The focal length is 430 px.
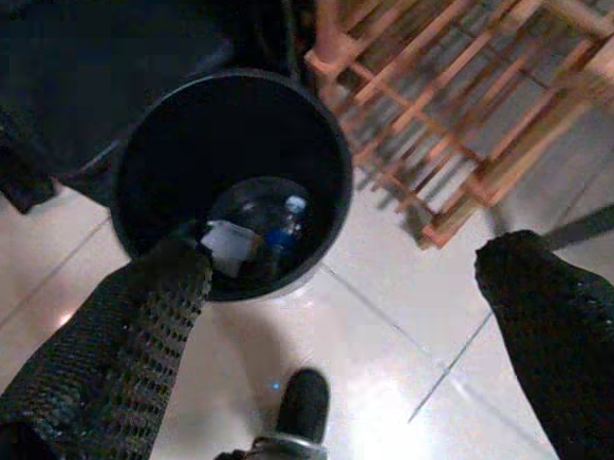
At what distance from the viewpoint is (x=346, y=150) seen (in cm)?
43.0

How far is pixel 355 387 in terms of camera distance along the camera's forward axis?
24.35 inches

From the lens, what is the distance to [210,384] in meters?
0.629

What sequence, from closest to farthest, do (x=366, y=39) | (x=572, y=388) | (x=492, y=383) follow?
(x=572, y=388)
(x=366, y=39)
(x=492, y=383)

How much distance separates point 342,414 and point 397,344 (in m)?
0.127

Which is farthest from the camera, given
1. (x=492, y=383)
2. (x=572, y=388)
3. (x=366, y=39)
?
(x=492, y=383)

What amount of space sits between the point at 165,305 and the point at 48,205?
0.756 m

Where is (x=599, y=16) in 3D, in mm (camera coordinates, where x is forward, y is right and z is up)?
(218, 155, 114)

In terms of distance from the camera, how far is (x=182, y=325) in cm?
8.9

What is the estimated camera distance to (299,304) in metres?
0.645

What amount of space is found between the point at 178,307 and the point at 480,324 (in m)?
0.617

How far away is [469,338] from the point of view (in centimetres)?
61.8

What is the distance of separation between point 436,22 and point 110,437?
0.457m

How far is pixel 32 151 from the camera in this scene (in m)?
0.472

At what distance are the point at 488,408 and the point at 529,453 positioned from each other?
2.91 inches

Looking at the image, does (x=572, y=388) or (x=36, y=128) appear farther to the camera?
(x=36, y=128)

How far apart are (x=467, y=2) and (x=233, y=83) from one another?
0.865 feet

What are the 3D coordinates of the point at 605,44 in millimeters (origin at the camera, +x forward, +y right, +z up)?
(214, 155, 97)

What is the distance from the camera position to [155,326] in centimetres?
7.4

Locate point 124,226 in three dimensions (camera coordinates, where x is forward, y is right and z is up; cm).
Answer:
(42.0, -18.1, 0.4)

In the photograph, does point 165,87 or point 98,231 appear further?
point 98,231

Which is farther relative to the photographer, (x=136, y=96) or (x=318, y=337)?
(x=318, y=337)

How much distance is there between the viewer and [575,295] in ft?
0.227
